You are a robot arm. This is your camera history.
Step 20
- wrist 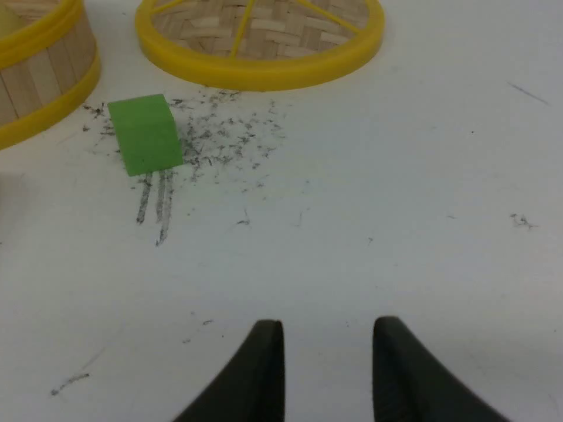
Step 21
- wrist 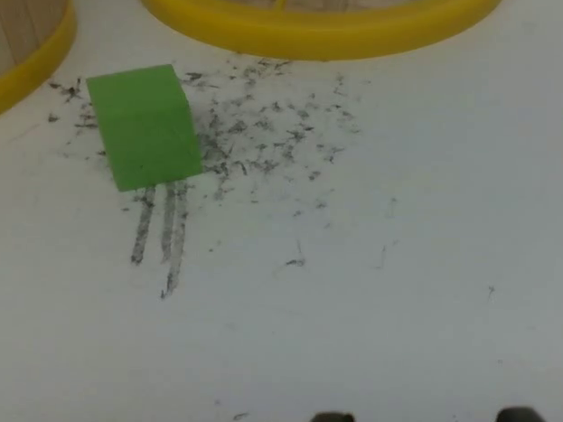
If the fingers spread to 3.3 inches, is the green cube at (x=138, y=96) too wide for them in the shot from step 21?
no
